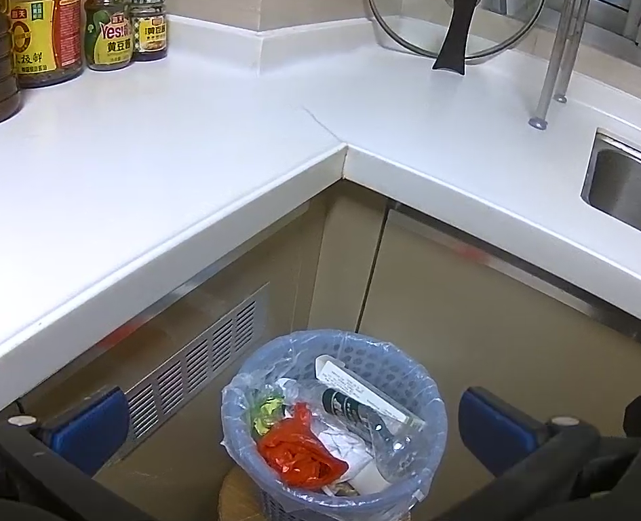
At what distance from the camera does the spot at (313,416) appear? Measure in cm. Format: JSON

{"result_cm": 53.2}

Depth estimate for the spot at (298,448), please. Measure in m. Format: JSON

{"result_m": 0.457}

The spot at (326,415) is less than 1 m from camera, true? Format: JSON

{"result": true}

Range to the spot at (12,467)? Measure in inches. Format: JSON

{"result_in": 2.9}

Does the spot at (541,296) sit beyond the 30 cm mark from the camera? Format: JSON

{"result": true}

